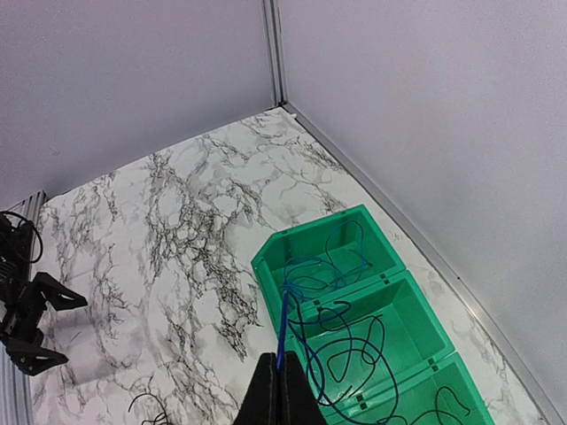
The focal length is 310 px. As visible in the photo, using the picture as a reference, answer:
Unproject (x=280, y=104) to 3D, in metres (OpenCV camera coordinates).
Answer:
(0.012, -0.301, 0.840)

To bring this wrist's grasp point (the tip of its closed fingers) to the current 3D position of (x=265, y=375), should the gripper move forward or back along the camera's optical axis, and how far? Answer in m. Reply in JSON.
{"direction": "back", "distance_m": 0.018}

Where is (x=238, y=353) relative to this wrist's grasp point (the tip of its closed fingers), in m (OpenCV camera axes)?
(-0.052, 0.144, 0.291)

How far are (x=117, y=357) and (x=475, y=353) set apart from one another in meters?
0.524

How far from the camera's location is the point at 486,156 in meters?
0.304

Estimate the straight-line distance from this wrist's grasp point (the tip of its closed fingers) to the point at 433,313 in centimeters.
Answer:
29.2

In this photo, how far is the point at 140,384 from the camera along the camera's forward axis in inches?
14.02

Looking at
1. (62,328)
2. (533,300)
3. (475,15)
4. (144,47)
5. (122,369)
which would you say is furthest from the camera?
(144,47)

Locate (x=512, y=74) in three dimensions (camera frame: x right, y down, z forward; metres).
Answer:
(0.243, -0.139, 0.227)

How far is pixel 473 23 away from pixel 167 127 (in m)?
0.722

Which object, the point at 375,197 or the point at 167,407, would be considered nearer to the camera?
the point at 167,407

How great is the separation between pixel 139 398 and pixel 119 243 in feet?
0.969

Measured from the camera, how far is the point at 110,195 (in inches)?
24.68

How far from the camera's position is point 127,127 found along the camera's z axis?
2.321 feet

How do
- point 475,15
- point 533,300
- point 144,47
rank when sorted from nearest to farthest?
point 475,15, point 533,300, point 144,47

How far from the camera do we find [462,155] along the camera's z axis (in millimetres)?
341

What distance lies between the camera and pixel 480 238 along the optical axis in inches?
14.11

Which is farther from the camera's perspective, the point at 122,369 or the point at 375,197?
the point at 375,197

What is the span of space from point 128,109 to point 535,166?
0.805 meters

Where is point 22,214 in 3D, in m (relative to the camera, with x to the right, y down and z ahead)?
(-0.685, 0.012, 0.629)

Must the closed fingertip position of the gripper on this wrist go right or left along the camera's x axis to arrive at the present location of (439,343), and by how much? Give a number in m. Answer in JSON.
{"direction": "right", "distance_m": 0.188}

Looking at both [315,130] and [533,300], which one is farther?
[315,130]

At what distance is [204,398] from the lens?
1.124 ft

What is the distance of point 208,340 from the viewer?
399 mm

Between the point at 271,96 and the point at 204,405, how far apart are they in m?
0.766

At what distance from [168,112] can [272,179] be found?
358mm

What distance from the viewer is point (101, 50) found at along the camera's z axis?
21.61 inches
